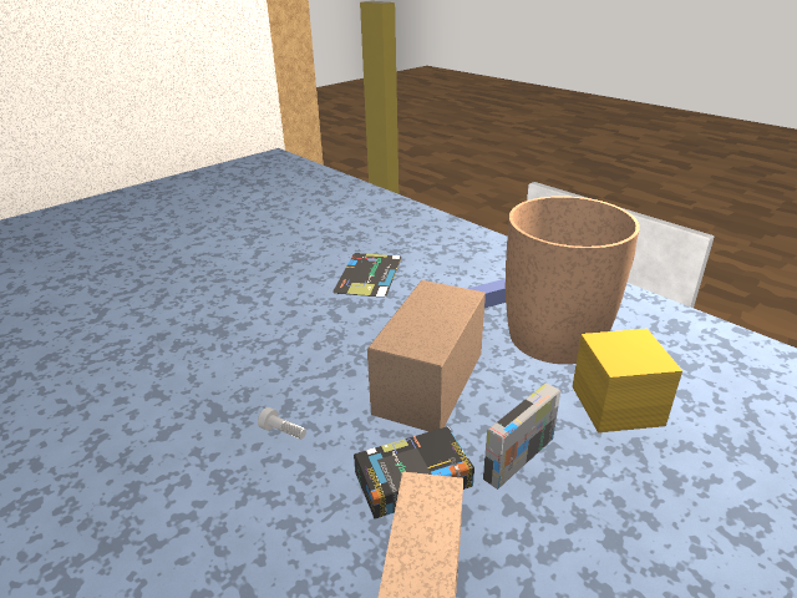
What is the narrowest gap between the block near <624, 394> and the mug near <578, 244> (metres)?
0.019 m
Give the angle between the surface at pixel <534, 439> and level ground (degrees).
90 deg
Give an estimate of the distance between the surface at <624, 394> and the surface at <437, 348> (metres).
0.128 m
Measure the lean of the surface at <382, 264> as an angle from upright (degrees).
90 deg
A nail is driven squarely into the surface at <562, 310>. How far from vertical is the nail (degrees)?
86 deg
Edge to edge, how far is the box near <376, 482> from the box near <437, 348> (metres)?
0.010 m
